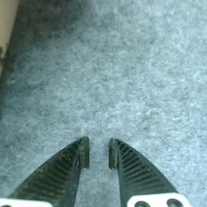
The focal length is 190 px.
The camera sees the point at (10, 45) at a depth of 5 inches.
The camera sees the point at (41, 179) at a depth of 3 inches.
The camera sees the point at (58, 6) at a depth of 5 inches.
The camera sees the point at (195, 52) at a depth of 5 inches.
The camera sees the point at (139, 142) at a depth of 5 inches.
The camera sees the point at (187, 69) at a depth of 5 inches.
